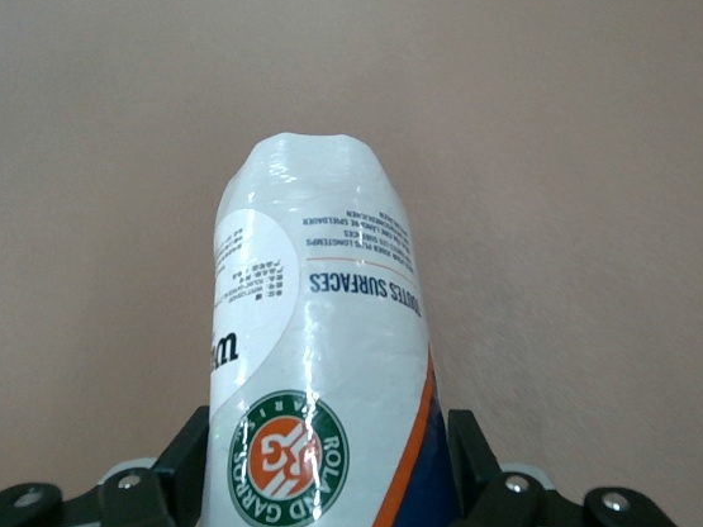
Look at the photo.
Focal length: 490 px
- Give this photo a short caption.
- Upside-down Roland Garros can in a gripper
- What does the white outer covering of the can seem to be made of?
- It looks like shiny printed plastic wrap.
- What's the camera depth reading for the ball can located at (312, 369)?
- 0.118 metres
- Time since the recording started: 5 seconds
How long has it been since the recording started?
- 5 seconds
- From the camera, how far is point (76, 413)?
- 0.222 metres
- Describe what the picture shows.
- A mostly white can with upside-down printing and a round green and orange Roland Garros logo sits between two black gripper fingers, against a plain beige-brown background.
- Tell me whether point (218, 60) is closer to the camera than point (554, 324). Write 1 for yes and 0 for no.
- 0
